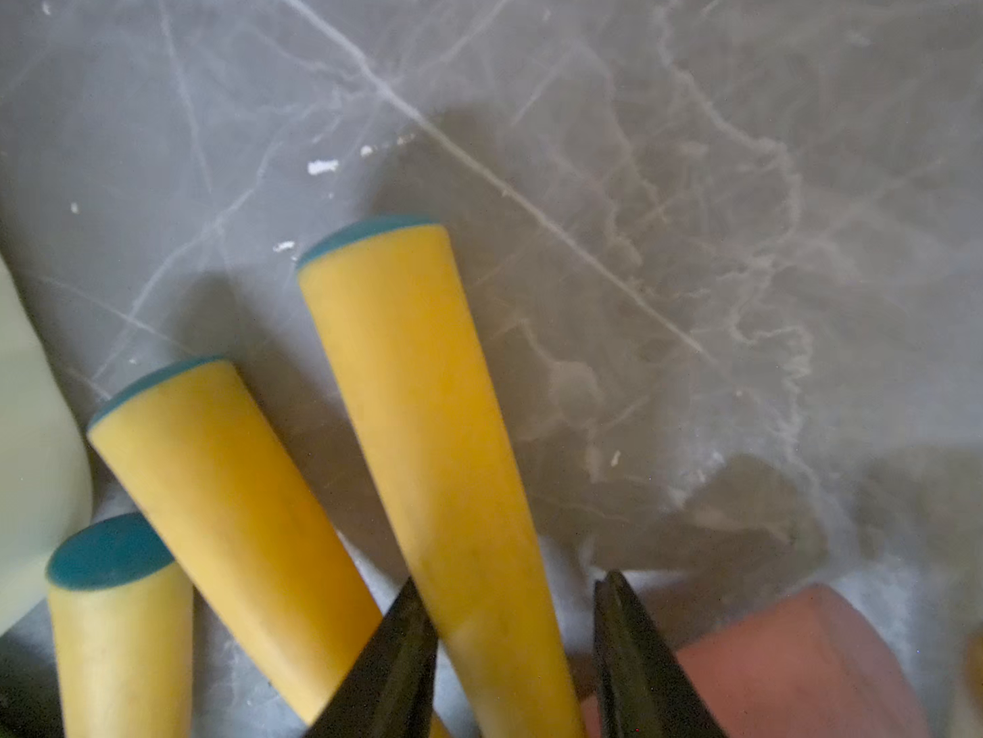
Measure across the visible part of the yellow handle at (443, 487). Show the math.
Actual size ≈ 2.3 cm
Edges: (385, 505), (515, 466)
Apparent size = √((515 - 385)² + (505 - 466)²) = 136 px
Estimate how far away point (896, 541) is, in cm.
9.5
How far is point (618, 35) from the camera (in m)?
0.08
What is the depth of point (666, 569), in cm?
10.3
